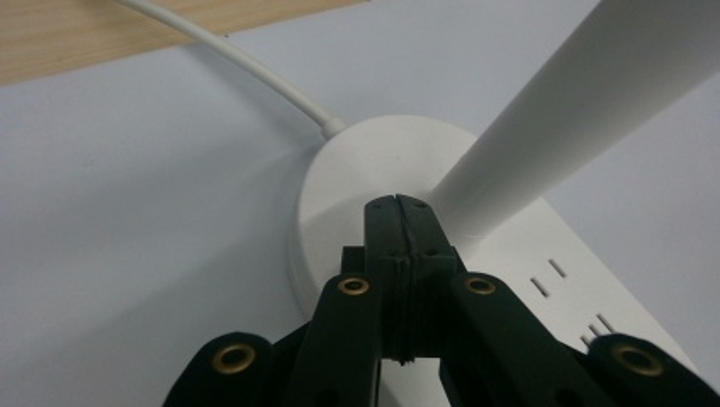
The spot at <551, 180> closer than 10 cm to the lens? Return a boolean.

True

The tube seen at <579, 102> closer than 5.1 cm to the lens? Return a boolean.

False

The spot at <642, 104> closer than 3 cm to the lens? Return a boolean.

False

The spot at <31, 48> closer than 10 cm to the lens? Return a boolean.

False

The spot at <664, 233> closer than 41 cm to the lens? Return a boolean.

True

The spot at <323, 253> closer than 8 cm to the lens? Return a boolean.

False

